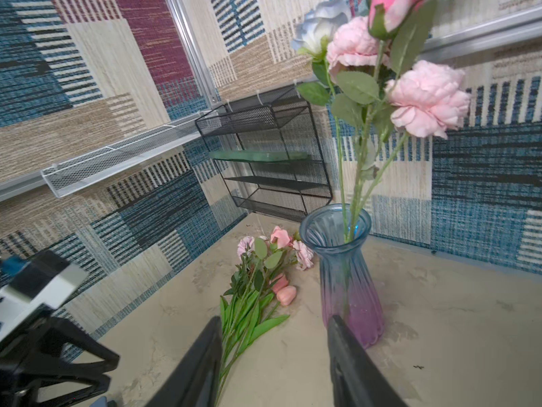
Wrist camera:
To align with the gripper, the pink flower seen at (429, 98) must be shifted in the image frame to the left.
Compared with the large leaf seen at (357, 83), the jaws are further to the left in the image.
